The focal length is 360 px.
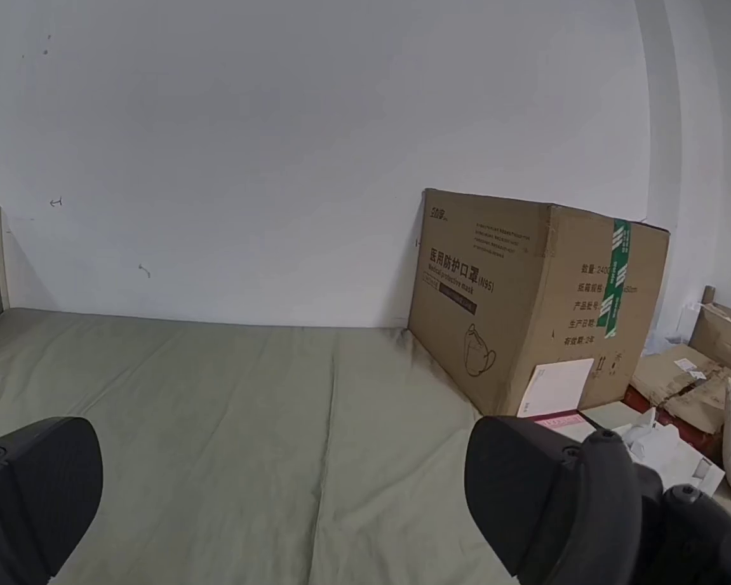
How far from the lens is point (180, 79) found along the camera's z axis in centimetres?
87.2

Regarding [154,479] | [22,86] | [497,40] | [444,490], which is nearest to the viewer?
[154,479]

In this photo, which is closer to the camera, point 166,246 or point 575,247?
point 575,247

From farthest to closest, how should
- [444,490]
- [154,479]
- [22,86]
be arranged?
[22,86] → [444,490] → [154,479]

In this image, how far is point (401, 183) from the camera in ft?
3.872

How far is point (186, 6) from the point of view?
0.797m

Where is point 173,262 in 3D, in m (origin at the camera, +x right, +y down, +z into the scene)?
(-0.611, -0.090, 1.035)

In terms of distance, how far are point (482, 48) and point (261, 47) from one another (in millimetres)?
804

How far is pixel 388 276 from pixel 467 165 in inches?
19.20

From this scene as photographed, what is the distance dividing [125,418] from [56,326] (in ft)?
1.886

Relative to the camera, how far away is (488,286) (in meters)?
0.872

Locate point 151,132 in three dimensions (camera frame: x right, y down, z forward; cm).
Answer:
(-64.3, -49.5, 89.6)

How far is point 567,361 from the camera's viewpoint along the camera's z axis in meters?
0.780

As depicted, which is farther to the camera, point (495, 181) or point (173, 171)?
point (495, 181)

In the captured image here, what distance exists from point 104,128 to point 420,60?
1081 mm

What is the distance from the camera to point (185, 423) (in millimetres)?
619

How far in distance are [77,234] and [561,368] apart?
1451 millimetres

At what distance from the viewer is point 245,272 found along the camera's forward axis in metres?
1.116

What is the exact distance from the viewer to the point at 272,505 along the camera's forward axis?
1.598 ft

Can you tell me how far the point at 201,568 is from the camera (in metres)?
0.347

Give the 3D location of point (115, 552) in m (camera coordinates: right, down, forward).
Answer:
(-0.297, 0.360, 0.317)

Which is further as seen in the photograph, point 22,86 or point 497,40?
point 497,40

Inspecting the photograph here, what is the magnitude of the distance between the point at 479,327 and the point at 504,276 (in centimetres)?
15.4
